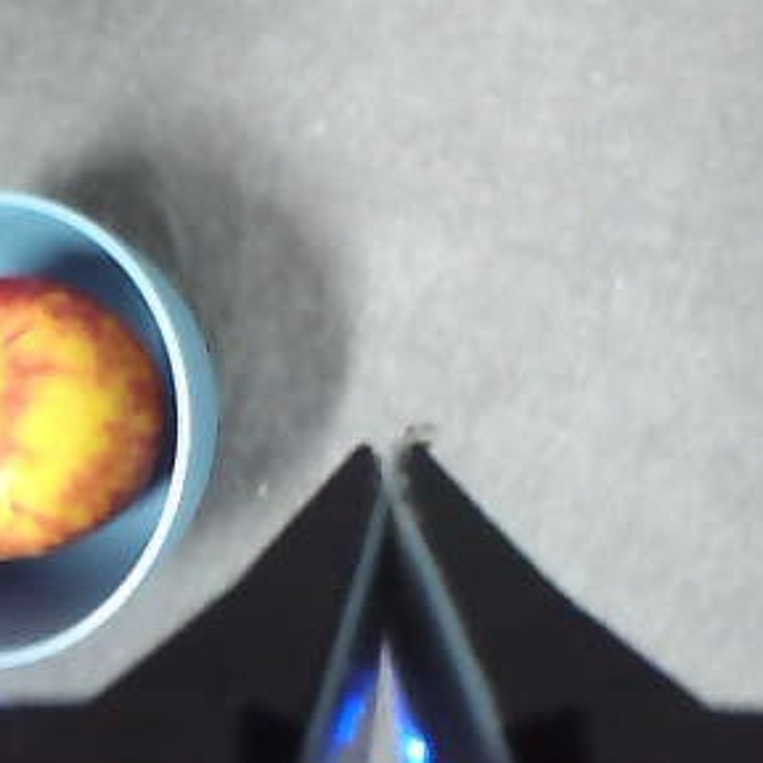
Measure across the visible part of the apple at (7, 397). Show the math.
Real size ≈ 7.1 cm
Edges: (7, 279), (7, 557)
Size in the image = 557 - 279 = 278 px
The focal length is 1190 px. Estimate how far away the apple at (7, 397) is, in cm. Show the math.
Depth = focal length * real size / size in the image = 1190 * 7.1 / 278 = 30.4 cm
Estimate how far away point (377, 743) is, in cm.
30.3
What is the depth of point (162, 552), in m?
0.301
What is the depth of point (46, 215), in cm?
31.9
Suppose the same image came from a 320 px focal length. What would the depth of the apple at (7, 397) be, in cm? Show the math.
Depth = focal length * real size / size in the image = 320 * 7.1 / 278 = 8.2 cm
